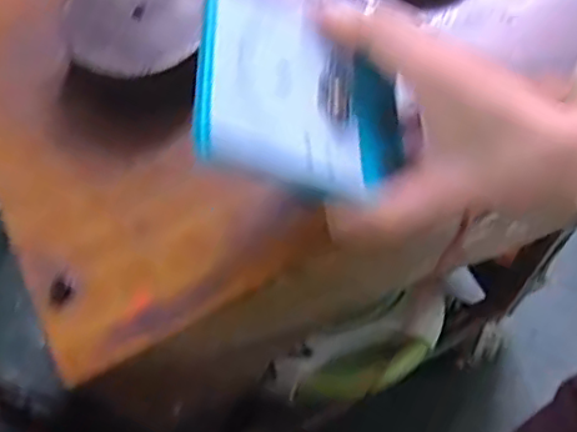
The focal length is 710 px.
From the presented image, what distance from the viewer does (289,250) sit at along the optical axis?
1.308 ft

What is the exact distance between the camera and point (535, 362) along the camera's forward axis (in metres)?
1.021

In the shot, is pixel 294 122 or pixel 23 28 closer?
pixel 294 122

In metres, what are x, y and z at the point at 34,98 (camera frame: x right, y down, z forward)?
(-0.155, -0.073, 0.438)

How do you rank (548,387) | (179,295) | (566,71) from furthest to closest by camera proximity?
(548,387) → (566,71) → (179,295)

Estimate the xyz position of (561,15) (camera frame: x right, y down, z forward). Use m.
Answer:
(0.184, -0.135, 0.459)

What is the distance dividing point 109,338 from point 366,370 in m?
0.435

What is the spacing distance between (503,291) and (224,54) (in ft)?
2.363

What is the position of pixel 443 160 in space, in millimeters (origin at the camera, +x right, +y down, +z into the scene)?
(72, -26, 321)

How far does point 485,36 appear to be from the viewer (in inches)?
17.80

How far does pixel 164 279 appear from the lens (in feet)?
1.293

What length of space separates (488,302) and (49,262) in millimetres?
682

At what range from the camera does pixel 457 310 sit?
950 mm

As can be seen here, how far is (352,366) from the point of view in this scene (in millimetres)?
766

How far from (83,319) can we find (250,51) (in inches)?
6.75

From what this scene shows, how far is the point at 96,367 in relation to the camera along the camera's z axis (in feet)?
1.237

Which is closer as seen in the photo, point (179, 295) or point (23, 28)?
point (179, 295)

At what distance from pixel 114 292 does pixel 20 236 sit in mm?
65

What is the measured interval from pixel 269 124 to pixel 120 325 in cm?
14.6

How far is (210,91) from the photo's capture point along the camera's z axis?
307 mm

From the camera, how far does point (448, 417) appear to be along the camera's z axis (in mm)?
1031

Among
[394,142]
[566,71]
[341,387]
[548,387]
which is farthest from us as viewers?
[548,387]

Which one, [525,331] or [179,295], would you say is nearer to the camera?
[179,295]
